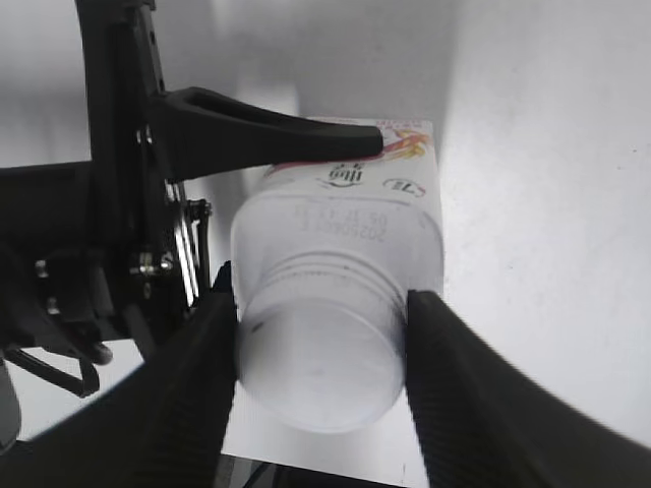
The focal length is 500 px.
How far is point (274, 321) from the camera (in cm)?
10.4
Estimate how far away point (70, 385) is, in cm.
23.5
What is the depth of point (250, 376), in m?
0.11
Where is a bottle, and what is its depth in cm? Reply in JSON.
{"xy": [333, 239], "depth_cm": 11.5}
